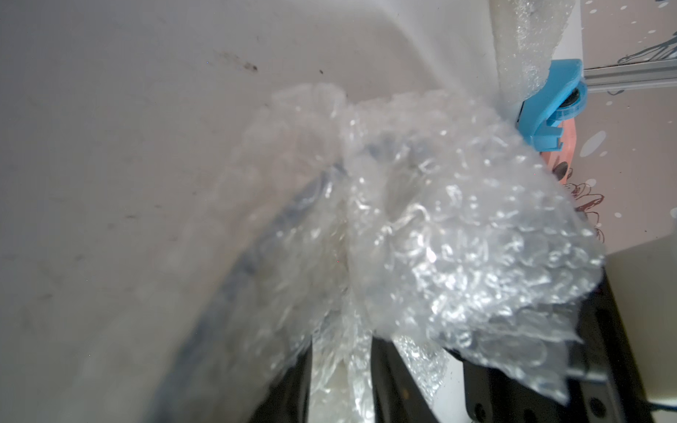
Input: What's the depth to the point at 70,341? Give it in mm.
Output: 68 mm
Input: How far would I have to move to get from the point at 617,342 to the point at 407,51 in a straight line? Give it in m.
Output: 0.160 m
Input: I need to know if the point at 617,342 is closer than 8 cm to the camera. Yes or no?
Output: No
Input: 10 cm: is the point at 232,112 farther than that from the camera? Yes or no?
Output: No
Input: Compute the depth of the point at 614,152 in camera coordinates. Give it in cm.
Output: 58.3 cm
